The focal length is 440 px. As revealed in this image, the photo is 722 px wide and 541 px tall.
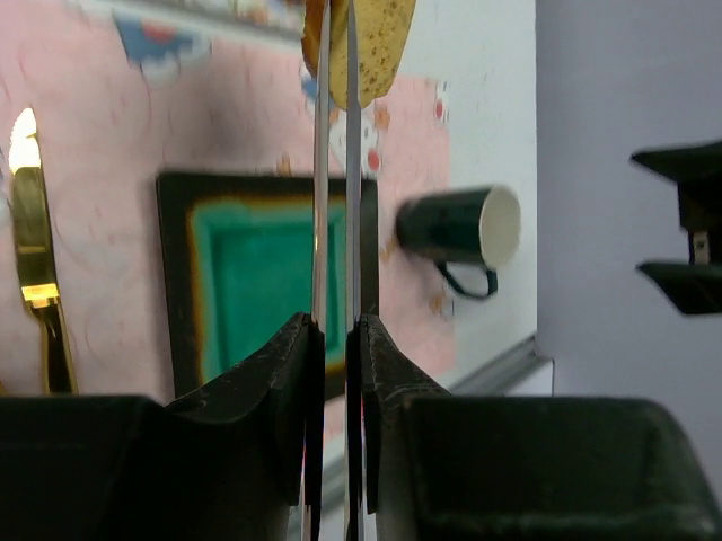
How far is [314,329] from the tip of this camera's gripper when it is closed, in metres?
0.02

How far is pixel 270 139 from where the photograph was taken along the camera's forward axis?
1.196 feet

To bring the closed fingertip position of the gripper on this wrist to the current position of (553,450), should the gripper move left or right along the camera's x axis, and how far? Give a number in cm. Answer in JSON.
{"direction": "right", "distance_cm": 2.0}

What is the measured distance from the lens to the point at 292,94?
376 mm

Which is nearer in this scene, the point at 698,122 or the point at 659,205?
the point at 698,122

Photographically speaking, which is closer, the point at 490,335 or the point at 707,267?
the point at 707,267

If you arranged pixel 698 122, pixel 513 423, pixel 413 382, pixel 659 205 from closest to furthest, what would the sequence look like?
pixel 513 423 → pixel 413 382 → pixel 698 122 → pixel 659 205

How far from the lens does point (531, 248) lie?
0.74m

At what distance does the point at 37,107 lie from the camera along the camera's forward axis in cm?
25.3

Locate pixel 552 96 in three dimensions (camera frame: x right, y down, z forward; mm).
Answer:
(337, -301, 741)

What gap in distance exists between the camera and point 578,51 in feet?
2.31

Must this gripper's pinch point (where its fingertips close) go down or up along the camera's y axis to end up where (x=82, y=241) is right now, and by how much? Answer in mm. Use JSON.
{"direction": "up", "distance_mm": 37}

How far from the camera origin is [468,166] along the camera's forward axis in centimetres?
58.2

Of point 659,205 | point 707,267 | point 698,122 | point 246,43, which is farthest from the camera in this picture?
point 659,205

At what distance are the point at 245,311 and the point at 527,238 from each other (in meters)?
0.54

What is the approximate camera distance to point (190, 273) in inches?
12.20

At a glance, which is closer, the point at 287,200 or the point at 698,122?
the point at 287,200

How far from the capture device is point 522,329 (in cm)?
74.5

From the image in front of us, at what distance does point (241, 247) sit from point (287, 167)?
0.08 metres

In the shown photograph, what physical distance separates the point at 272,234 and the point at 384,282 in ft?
0.51

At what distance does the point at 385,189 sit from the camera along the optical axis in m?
0.47

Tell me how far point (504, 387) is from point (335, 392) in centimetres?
39.7

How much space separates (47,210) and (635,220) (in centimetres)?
76.9

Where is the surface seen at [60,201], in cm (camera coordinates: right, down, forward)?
(-17.6, -4.4, 26.5)

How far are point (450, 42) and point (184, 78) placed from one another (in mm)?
356

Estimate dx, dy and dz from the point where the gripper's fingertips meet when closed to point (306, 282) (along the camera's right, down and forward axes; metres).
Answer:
(-0.036, -0.010, 0.245)

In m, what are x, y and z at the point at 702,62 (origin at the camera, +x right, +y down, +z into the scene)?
(0.485, -0.294, 0.608)
